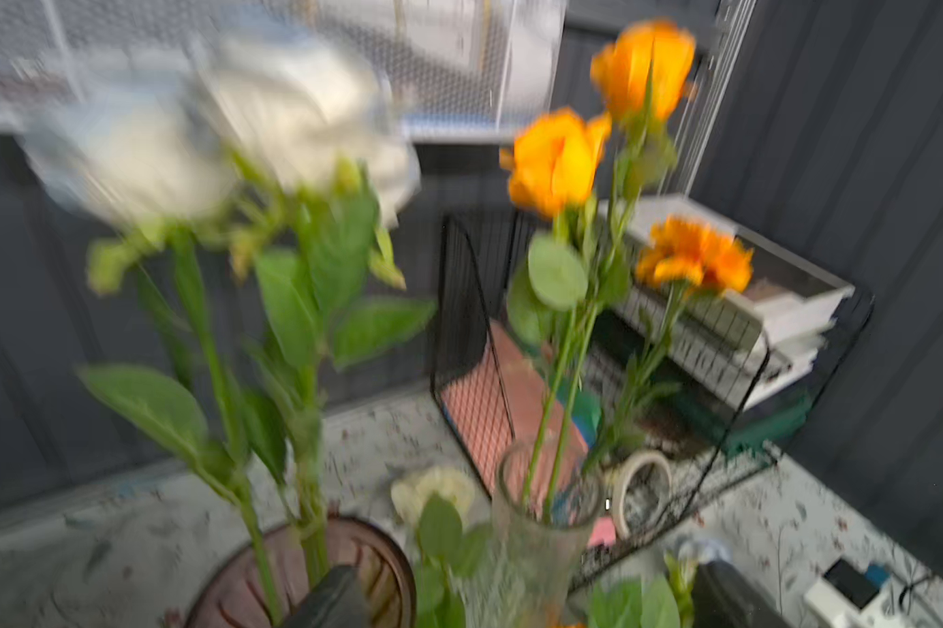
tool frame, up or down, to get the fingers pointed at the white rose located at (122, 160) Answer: up
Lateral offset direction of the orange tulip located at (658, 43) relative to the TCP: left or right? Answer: right
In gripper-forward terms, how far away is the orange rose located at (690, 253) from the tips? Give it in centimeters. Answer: approximately 22 centimeters
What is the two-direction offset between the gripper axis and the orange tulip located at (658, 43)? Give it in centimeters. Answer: 9 centimeters to the right, 11 centimeters up
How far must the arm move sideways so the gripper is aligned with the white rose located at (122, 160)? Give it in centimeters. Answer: 15 centimeters to the left
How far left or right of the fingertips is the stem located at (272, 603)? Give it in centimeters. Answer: 12 centimeters to the left
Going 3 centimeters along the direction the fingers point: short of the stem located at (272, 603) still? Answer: yes
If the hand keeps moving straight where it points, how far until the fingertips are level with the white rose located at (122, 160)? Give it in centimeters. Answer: approximately 11 centimeters
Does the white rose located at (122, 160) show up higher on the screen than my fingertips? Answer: yes
